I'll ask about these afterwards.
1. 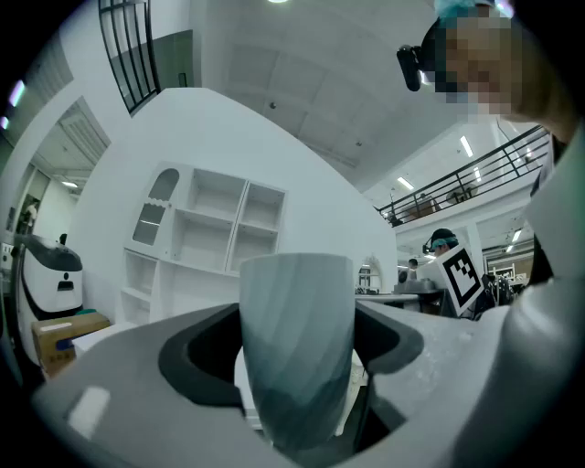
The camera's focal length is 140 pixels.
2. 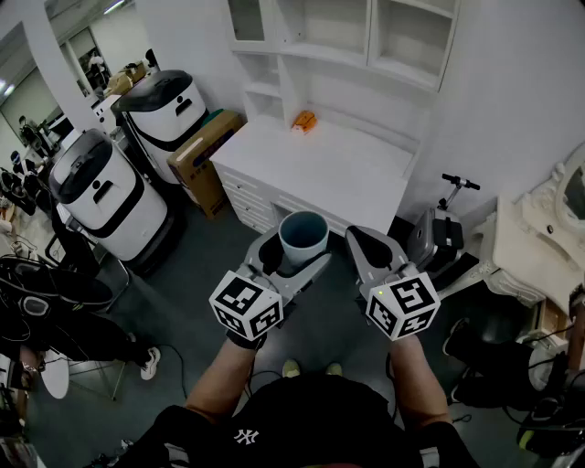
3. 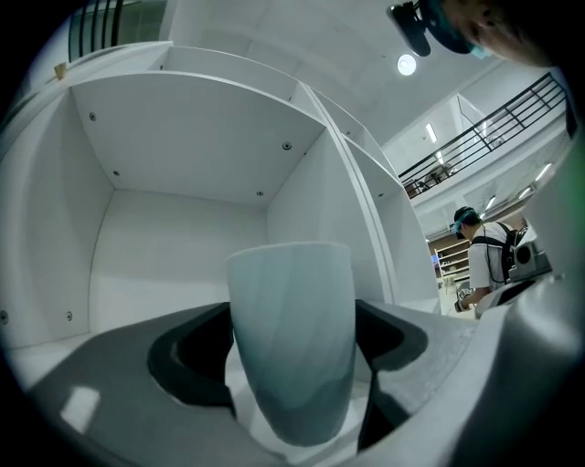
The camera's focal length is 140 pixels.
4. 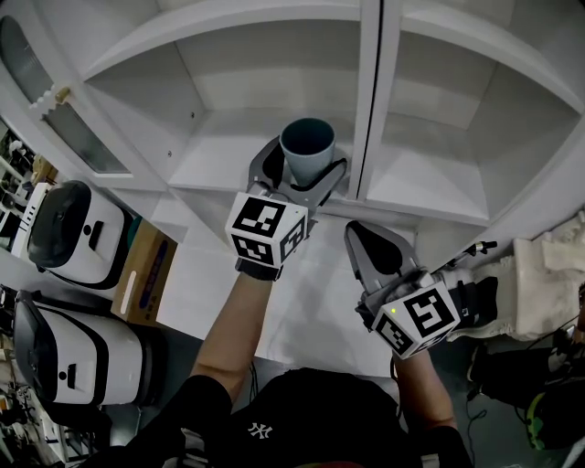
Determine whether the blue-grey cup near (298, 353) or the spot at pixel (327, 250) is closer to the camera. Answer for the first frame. The blue-grey cup near (298, 353).
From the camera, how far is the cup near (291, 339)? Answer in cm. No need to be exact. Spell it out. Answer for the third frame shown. Six centimetres.
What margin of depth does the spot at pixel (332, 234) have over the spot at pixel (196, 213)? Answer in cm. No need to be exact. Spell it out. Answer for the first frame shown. Sixty centimetres.
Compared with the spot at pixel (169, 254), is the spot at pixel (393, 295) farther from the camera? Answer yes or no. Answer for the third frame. No.
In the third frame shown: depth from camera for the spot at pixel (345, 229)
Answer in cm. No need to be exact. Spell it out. Thirteen centimetres.
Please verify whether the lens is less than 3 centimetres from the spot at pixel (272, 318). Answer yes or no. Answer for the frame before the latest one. No.
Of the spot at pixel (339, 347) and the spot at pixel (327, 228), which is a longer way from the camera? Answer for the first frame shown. The spot at pixel (327, 228).
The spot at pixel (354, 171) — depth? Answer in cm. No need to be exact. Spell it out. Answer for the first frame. Four hundred thirty centimetres.
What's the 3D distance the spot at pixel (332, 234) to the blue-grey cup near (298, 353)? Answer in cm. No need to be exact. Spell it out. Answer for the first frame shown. One hundred thirty centimetres.
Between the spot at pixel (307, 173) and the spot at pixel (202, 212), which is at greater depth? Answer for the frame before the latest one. The spot at pixel (202, 212).
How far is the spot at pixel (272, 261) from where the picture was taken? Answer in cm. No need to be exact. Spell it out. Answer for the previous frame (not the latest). Seven centimetres.
